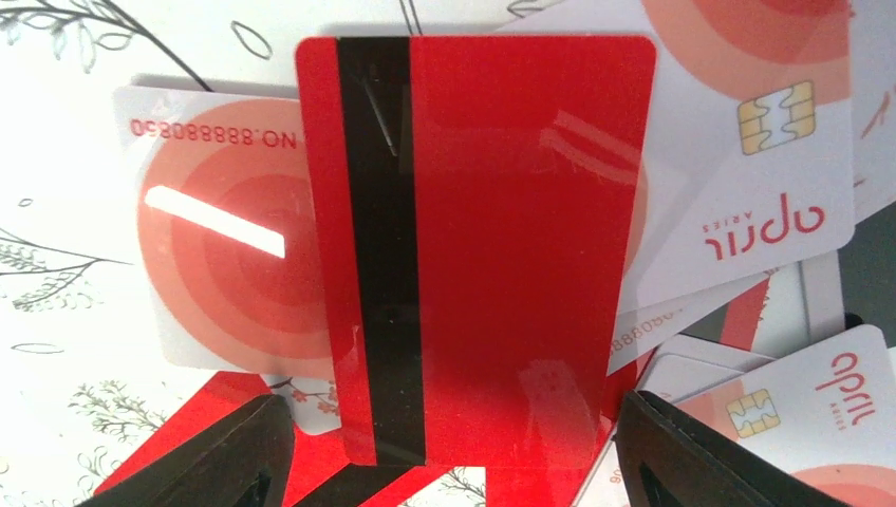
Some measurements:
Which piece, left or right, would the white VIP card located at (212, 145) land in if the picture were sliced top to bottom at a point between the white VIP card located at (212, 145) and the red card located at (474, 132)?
left
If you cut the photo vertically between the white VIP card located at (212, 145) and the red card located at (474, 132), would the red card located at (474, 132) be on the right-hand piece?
yes
